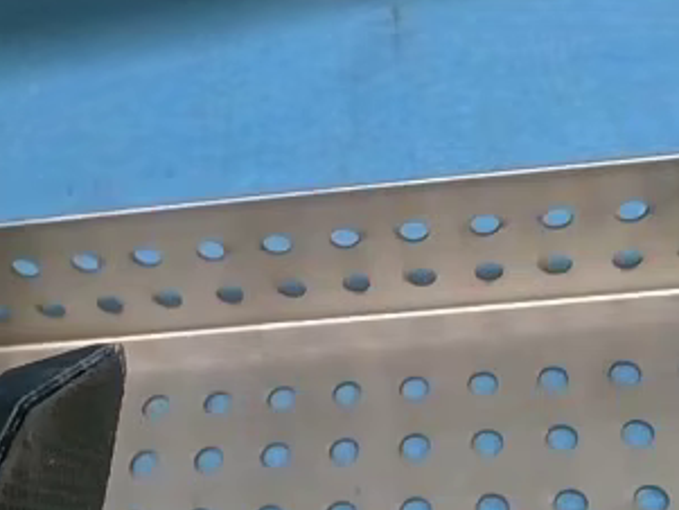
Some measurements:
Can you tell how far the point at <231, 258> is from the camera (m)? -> Approximately 0.195 m.
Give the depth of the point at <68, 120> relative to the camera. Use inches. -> Approximately 11.0 in.
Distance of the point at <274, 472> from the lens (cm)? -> Approximately 18.3 cm.
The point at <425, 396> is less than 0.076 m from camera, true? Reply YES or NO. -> NO.
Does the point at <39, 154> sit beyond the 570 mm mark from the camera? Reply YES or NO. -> NO.
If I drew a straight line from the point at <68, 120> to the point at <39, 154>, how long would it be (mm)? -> Approximately 17 mm.
